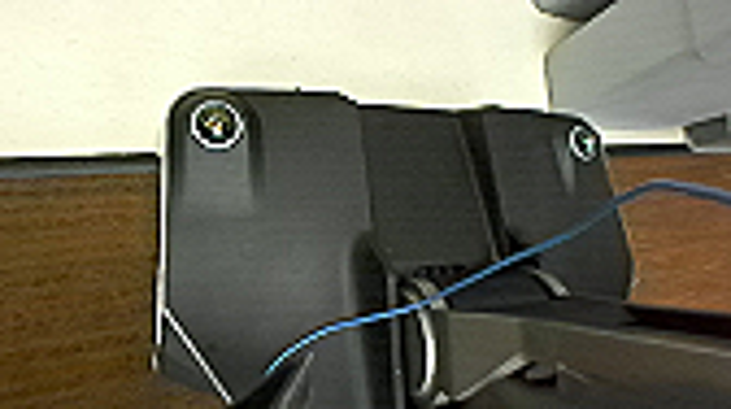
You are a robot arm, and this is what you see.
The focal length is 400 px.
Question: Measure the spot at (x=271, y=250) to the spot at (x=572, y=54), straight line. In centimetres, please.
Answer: approximately 85.5 cm

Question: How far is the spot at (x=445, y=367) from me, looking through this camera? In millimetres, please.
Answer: approximately 363 mm

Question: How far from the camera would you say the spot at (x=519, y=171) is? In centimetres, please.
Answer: approximately 57.2 cm

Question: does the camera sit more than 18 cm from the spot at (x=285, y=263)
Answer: yes

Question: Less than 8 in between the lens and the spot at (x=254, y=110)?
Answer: no

